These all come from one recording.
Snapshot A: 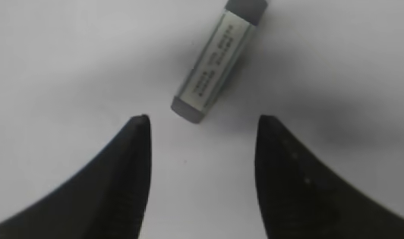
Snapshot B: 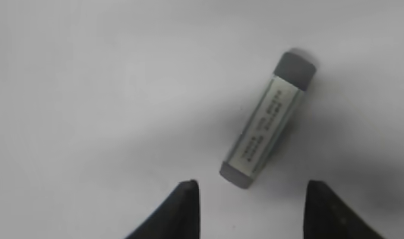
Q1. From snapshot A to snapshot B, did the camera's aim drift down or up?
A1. up

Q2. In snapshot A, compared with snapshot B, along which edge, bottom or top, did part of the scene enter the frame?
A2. bottom

